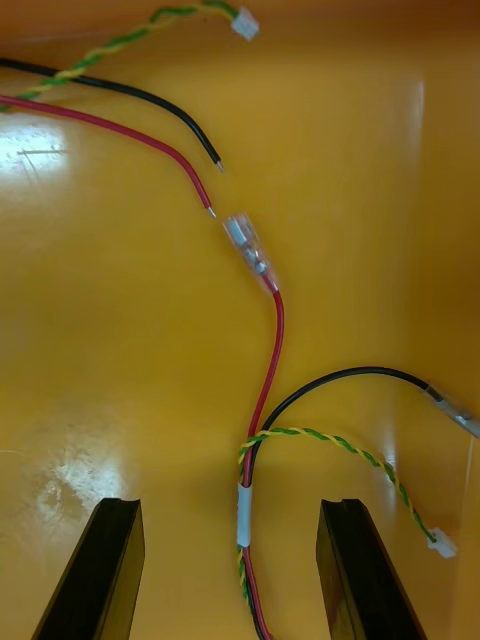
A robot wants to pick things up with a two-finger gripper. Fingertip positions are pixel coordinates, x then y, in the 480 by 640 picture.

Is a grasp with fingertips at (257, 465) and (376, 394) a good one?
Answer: No

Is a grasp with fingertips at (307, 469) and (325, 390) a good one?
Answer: Yes

